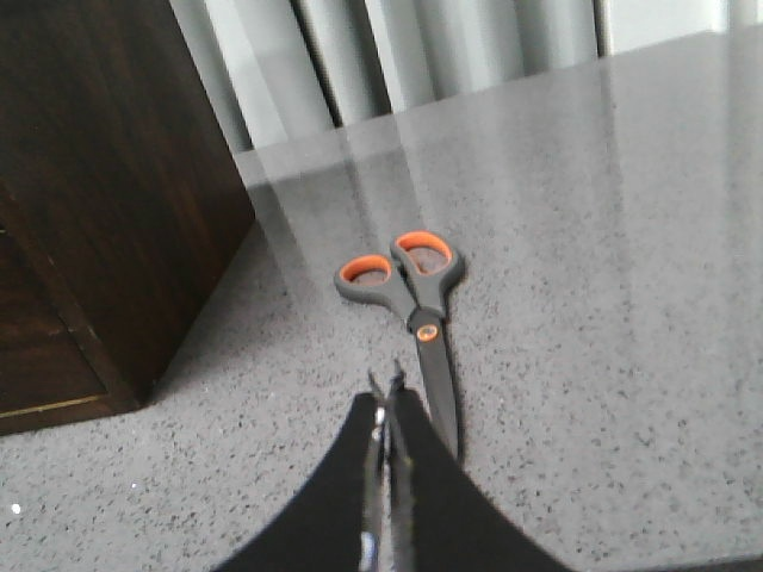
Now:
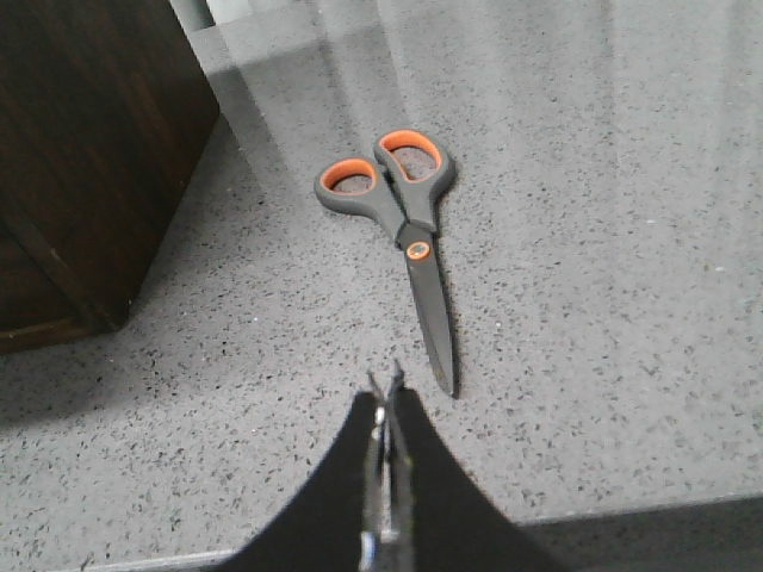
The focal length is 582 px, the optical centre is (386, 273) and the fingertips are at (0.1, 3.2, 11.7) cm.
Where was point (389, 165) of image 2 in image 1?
[403, 260]
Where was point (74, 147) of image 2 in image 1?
[120, 237]
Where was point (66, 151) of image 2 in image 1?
[113, 241]
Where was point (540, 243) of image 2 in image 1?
[542, 329]
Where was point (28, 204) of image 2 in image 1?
[74, 284]
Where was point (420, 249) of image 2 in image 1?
[429, 331]
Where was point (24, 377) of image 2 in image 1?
[49, 446]
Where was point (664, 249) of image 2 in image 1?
[658, 334]
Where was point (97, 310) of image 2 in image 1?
[123, 387]
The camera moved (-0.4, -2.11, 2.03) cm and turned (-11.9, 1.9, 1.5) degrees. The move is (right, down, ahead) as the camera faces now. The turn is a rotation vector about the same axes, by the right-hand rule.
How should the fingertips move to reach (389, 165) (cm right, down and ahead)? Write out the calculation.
In image 1: (403, 260)
Lens distortion: small
Without the rotation = (403, 260) rotated by (11.9, -1.9, -1.5) degrees = (382, 137)
Disparity in y = 137 - 165 = -28 px
Pixels from centre = 137 - 273 = -136 px
Depth = (focal length * move down - pixels from centre * move ahead) / disparity = (582 * (-2.11) - (-136) * 2.03) / (-28) = (-1228.02 - (-276.08)) / (-28) = -951.94 / (-28) = 34.0 cm
Right of the camera = (x - centre x) * depth / focal length = (389 - 386) * 34.0 / 582 = 0.2 cm
Down from the camera = (y - centre y) * depth / focal length = (165 - 273) * 34.0 / 582 = -6.3 cm
Offset = (right, down, depth) - fingertips = (0.2, -6.3, 34.0) - (0.1, 3.2, 11.7) = (0.1, -9.5, 22.3) cm
Is that point where the fingertips would close? no
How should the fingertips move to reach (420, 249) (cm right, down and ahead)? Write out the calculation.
In image 1: (429, 331)
Lens distortion: small
Without the rotation = (429, 331) rotated by (11.9, -1.9, -1.5) degrees = (410, 209)
Disparity in y = 209 - 249 = -40 px
Pixels from centre = 209 - 273 = -64 px
Depth = (focal length * move down - pixels from centre * move ahead) / disparity = (582 * (-2.11) - (-64) * 2.03) / (-40) = (-1228.02 - (-129.92)) / (-40) = -1098.1 / (-40) = 27.5 cm
Right of the camera = (x - centre x) * depth / focal length = (420 - 386) * 27.5 / 582 = 1.6 cm
Down from the camera = (y - centre y) * depth / focal length = (249 - 273) * 27.5 / 582 = -1.1 cm
Offset = (right, down, depth) - fingertips = (1.6, -1.1, 27.5) - (0.1, 3.2, 11.7) = (1.5, -4.3, 15.8) cm
Is that point where the fingertips would close? no
